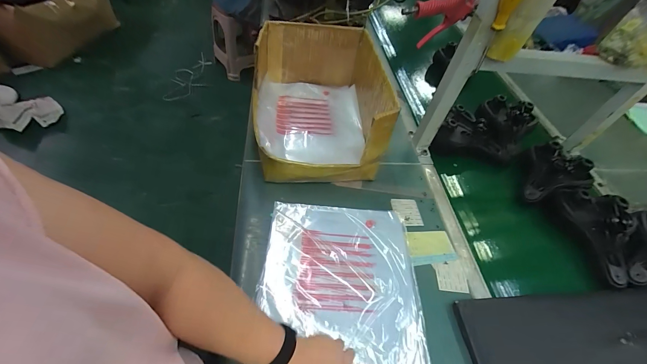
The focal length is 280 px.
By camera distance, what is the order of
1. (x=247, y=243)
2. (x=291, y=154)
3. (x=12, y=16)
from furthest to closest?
(x=12, y=16)
(x=291, y=154)
(x=247, y=243)

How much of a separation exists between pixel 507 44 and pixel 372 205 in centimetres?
44.7

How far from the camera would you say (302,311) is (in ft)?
1.735

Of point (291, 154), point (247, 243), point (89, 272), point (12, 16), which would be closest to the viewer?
point (89, 272)

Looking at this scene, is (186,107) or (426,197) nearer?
(426,197)

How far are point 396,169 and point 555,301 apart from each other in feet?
1.439

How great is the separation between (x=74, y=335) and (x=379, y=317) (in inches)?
19.08

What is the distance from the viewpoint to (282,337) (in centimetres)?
38.4

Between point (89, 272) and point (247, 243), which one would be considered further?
point (247, 243)

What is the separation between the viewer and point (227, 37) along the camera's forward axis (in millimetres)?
1621

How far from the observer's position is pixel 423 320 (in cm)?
54.3

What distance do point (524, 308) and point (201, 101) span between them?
183.2 centimetres

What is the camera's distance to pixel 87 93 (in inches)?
66.20

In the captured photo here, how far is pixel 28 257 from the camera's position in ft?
0.520

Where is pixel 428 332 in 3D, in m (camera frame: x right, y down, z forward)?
(0.199, 0.287, 0.534)

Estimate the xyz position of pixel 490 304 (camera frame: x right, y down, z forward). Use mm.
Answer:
(328, 241, 552)

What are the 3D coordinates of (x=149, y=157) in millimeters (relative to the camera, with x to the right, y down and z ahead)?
(-984, -136, 1586)

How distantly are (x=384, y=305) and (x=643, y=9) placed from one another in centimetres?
81.4

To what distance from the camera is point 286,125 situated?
31.68 inches

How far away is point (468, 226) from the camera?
3.719 feet

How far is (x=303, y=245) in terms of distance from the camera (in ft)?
2.010

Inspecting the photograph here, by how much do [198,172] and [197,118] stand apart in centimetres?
38.5

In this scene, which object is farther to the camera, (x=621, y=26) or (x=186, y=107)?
(x=186, y=107)
